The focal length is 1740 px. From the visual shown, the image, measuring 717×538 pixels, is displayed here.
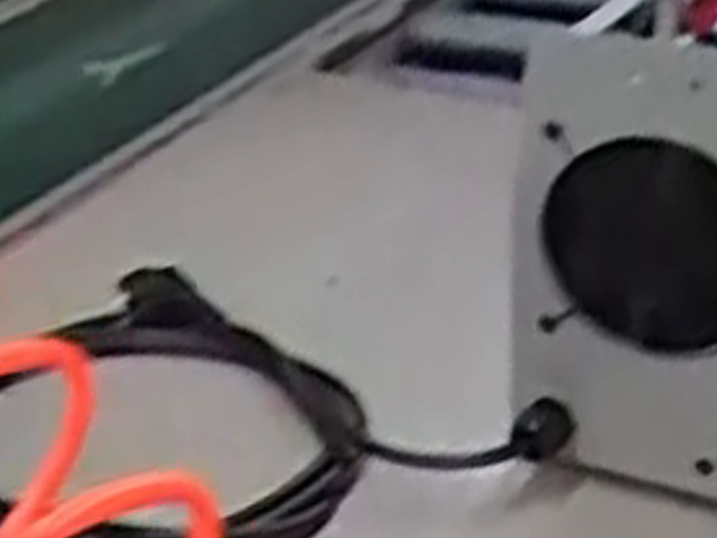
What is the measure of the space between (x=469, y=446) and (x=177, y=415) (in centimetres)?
18.5

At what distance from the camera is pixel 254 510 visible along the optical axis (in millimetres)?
863

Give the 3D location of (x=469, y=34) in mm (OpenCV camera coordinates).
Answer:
(99, -212, 1598)

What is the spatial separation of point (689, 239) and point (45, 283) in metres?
0.511

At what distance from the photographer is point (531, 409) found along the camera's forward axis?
2.902 feet

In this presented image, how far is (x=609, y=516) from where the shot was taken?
883 millimetres

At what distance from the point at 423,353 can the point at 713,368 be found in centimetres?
13.9

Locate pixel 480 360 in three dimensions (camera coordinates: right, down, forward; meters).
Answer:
(0.060, 0.046, 0.876)

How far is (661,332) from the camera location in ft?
2.712

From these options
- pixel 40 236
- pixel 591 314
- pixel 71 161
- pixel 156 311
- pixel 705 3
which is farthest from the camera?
pixel 71 161

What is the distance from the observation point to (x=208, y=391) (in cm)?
100.4

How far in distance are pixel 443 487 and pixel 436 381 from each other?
0.055 metres

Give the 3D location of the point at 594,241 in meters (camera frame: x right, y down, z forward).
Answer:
(0.107, -0.012, 0.819)

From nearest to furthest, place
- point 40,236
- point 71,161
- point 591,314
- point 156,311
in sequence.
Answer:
point 591,314 < point 156,311 < point 40,236 < point 71,161

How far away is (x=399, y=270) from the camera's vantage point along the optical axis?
34.56 inches

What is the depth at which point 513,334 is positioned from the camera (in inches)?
34.18

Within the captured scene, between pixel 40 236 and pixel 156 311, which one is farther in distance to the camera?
pixel 40 236

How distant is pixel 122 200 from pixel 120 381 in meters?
0.252

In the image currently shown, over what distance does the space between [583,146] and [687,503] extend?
190 millimetres

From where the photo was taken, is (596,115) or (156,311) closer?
(596,115)

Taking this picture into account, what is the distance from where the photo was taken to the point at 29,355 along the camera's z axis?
0.494 m

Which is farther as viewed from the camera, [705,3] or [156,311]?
[156,311]

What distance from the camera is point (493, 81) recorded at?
157.7 centimetres
